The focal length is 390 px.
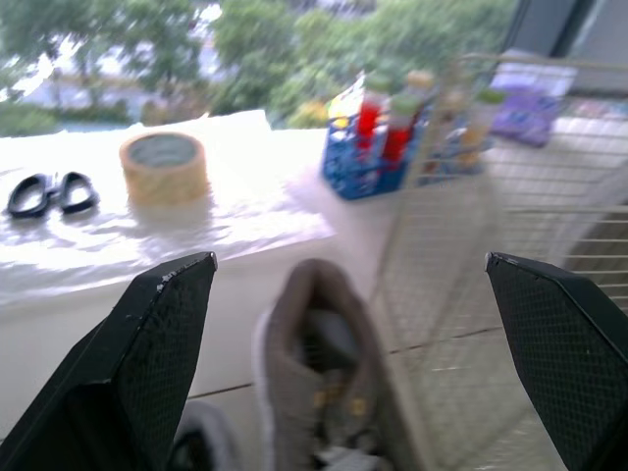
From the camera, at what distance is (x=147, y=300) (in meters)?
0.07

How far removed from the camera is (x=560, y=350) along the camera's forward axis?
70 millimetres

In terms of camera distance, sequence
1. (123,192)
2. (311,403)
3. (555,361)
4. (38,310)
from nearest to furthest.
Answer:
(555,361)
(311,403)
(38,310)
(123,192)

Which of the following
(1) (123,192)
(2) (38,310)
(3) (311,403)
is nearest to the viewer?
(3) (311,403)

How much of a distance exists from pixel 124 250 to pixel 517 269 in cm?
36.0

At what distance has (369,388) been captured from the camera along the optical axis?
0.726 ft

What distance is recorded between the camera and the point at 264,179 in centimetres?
48.1

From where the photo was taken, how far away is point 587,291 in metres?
0.07

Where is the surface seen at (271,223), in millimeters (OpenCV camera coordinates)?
(-49, -13, 418)

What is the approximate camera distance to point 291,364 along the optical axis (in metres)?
0.23

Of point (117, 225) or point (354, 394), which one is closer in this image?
point (354, 394)

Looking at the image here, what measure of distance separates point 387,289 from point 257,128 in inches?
12.92

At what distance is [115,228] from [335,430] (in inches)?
11.90

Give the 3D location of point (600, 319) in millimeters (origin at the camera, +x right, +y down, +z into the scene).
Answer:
(47, 14, 65)

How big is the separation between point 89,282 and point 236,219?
15.0 cm

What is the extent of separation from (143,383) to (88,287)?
1.021 ft

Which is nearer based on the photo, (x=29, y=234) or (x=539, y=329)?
(x=539, y=329)

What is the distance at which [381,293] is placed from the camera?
1.181 ft

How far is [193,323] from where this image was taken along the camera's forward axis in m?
0.09

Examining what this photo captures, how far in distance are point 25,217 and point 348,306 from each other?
0.35 meters

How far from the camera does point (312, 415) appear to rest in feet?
0.69

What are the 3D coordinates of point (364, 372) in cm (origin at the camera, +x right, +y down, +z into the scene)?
(2.8, 8.0, 22.6)

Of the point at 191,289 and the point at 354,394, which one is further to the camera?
the point at 354,394
